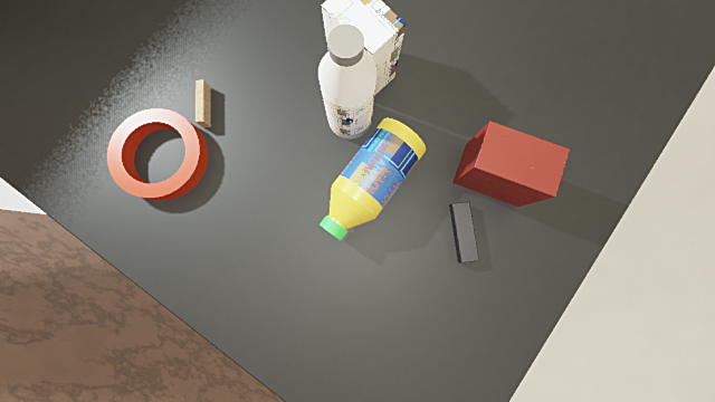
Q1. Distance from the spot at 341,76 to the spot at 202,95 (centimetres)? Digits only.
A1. 21.3

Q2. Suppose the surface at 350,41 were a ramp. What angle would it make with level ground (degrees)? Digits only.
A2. 0

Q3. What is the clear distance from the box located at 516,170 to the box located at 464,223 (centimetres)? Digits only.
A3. 1.8

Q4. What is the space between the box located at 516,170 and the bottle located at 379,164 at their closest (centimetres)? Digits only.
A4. 4.7

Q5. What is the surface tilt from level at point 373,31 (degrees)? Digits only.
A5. 0

